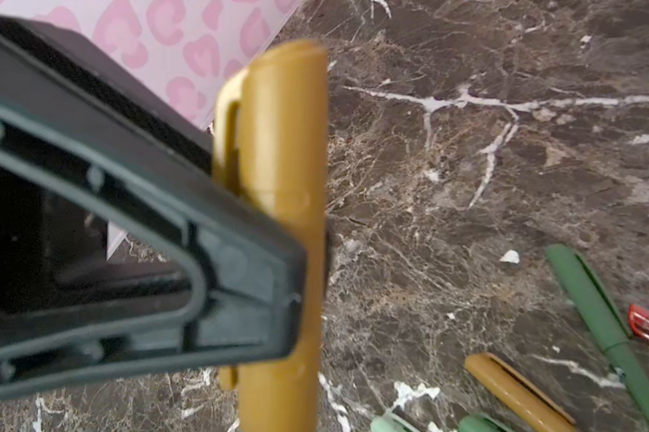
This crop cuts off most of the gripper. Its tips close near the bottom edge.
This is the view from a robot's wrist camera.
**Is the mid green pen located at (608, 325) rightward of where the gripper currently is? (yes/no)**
Yes

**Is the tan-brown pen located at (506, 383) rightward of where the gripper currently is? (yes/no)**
Yes

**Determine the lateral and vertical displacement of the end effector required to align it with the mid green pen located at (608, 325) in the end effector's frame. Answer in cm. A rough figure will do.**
right 18 / down 8

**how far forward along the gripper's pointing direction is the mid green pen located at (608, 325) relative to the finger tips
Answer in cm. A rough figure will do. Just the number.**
11

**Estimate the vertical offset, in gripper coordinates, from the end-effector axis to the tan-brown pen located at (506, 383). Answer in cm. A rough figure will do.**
down 12

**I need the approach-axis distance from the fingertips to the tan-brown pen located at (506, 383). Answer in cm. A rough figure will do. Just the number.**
11

